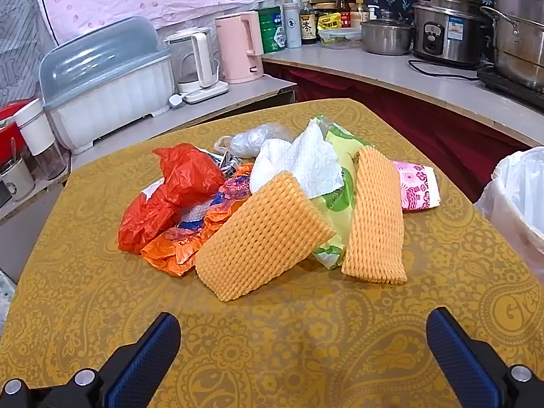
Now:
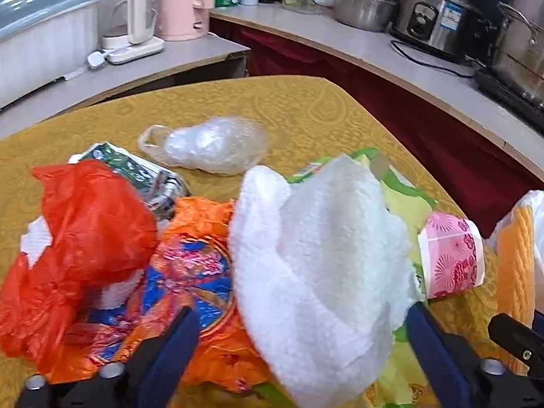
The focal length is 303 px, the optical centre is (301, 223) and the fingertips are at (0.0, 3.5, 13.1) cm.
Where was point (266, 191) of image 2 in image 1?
[274, 147]
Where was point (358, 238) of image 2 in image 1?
[303, 148]
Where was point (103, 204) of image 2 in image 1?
[194, 160]
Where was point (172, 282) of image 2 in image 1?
[228, 195]
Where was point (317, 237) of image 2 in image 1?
[291, 156]
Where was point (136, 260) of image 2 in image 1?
[211, 187]
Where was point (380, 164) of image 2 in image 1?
[326, 124]
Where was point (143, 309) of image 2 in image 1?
[211, 206]
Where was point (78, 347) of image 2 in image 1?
[169, 240]
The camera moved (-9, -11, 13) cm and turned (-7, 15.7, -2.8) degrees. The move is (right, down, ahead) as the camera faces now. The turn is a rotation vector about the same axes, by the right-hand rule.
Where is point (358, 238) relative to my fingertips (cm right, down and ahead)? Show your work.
Same point in image 1: (303, 148)
Lens distortion: small
Corrected for the turn = (303, 148) rotated by (7, -15.7, 2.8) degrees = (221, 102)
Disparity in x = 221 - 358 = -137 px
Pixels from centre = 221 - 301 = -80 px
Depth = (focal length · move right - pixels from centre · move ahead) / disparity = (303 · (-9) - (-80) · 13) / (-137) = (-2727 - (-1040)) / (-137) = -1687 / (-137) = 12.3 cm
Right of the camera = (x - centre x) · depth / focal length = (358 - 301) · 12.3 / 303 = 2.3 cm
Down from the camera = (y - centre y) · depth / focal length = (238 - 223) · 12.3 / 303 = 0.6 cm
From the fingertips = (right, down, depth) - fingertips = (2.3, 0.6, 12.3) - (0.0, 3.5, 13.1) = (2.3, -2.9, -0.8) cm
Between the fingers? no
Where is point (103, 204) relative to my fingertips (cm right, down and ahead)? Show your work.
Same point in image 1: (194, 160)
Lens distortion: large, but it has little effect on this depth
Corrected for the turn = (194, 160) rotated by (7, -15.7, 2.8) degrees = (86, 98)
Disparity in y = 98 - 204 = -106 px
Pixels from centre = 98 - 223 = -125 px
Depth = (focal length · move down - pixels from centre · move ahead) / disparity = (303 · (-11) - (-125) · 13) / (-106) = (-3333 - (-1625)) / (-106) = -1708 / (-106) = 16.1 cm
Right of the camera ≈ -12.5 cm
Down from the camera ≈ -1.2 cm
From the fingertips = (right, down, depth) - fingertips = (-12.5, -1.2, 16.1) - (0.0, 3.5, 13.1) = (-12.5, -4.7, 3.0) cm
Between the fingers? no
